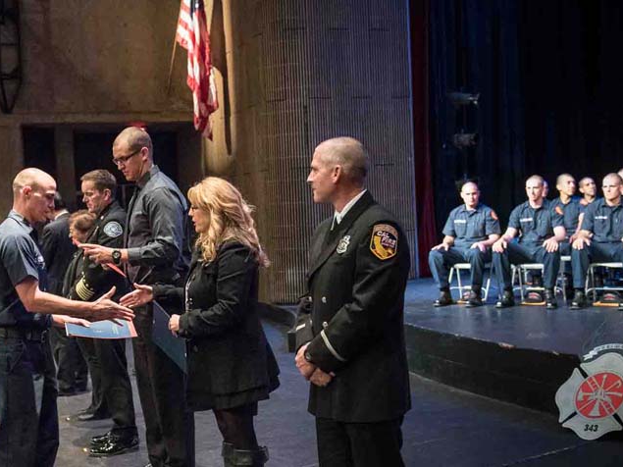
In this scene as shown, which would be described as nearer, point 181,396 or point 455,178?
point 181,396

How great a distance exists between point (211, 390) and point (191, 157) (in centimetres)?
989

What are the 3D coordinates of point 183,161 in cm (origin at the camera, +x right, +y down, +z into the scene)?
(-198, -112, 1353)

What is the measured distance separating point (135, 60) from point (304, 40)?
3.31 metres

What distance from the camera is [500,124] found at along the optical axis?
12290 mm

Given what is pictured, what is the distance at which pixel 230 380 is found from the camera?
3746 millimetres

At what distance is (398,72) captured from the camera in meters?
10.5

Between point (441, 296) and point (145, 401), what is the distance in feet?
15.3

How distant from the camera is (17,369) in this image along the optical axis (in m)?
4.03

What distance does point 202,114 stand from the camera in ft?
36.6

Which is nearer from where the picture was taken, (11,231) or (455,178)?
(11,231)

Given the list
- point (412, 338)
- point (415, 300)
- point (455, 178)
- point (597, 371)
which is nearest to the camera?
point (597, 371)

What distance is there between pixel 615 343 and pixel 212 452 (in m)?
2.52

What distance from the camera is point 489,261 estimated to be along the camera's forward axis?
28.8ft

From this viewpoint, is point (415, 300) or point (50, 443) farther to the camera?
point (415, 300)

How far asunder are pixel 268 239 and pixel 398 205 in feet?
5.41

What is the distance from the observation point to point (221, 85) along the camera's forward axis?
11.9 metres

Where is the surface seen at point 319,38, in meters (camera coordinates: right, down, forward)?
(0.09, -2.26, 10.13)

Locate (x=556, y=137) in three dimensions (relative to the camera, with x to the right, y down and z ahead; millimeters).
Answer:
(3375, -1316, 12006)

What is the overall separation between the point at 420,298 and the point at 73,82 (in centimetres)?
606

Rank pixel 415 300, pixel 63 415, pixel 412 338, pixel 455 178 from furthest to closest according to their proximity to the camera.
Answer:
pixel 455 178 → pixel 415 300 → pixel 412 338 → pixel 63 415

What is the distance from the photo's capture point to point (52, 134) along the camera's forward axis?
12968 mm

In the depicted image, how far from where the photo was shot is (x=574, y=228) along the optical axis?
8.91 meters
